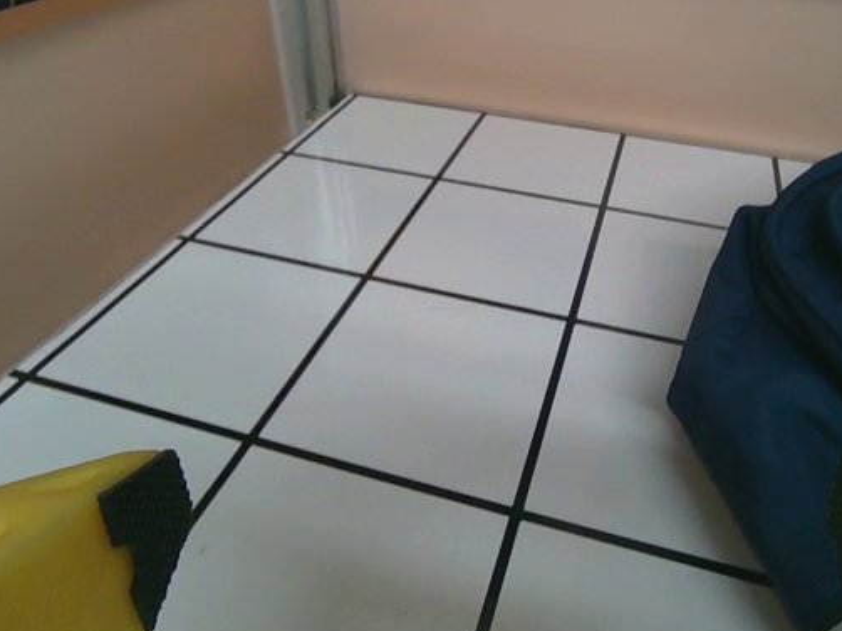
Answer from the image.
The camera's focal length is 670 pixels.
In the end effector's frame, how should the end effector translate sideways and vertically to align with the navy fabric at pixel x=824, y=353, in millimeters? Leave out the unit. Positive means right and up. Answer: (98, -47)
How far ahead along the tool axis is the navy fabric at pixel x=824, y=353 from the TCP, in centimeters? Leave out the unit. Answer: 9.8
